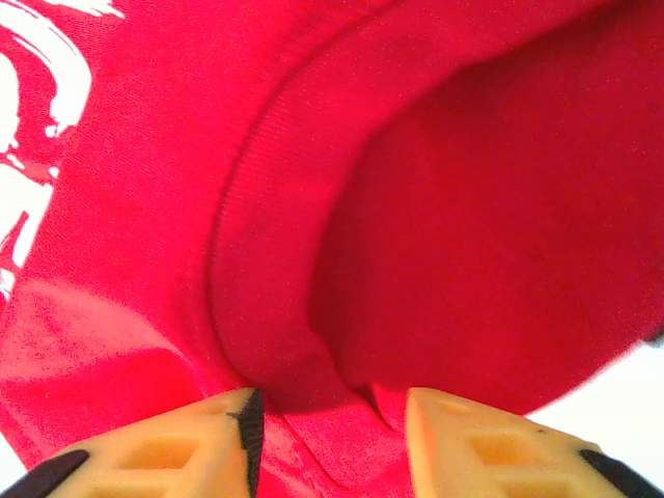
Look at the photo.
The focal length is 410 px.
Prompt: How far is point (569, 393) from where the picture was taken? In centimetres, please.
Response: 9.9 centimetres

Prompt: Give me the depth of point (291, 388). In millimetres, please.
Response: 100 millimetres

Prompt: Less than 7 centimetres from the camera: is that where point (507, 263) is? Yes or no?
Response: no

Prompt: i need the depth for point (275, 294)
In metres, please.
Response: 0.097 metres

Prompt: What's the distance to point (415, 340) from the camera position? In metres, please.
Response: 0.100 metres

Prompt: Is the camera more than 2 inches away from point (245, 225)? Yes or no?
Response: yes

